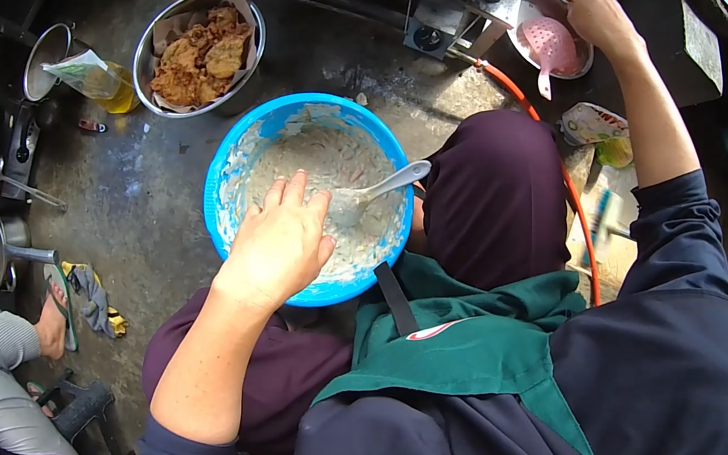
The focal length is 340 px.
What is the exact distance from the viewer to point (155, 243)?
0.697 m

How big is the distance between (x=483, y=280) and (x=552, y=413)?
211 millimetres

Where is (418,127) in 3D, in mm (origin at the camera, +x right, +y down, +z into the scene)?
(117, -218, 710)

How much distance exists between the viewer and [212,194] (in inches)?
17.51

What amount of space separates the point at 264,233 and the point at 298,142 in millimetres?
293

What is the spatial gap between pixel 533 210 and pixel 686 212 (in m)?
0.160

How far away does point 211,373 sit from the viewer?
0.225m

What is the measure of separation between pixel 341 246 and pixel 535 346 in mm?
370

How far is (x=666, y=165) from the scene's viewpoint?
0.217 metres

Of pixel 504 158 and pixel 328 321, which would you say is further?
pixel 328 321

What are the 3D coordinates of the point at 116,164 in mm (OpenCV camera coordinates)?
(-626, -155, 676)

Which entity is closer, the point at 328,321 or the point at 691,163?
the point at 691,163

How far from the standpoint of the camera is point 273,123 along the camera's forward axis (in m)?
0.476

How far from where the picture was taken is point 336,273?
532mm

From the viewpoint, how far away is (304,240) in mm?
282

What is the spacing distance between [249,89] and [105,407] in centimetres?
99.3

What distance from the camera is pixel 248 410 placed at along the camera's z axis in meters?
0.293

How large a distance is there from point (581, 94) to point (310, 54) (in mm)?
657

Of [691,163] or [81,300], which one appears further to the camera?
[81,300]

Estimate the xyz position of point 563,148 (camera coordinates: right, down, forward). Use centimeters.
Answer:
(50.2, -20.1, 73.3)

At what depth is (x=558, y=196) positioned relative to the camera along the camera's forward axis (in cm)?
31.8
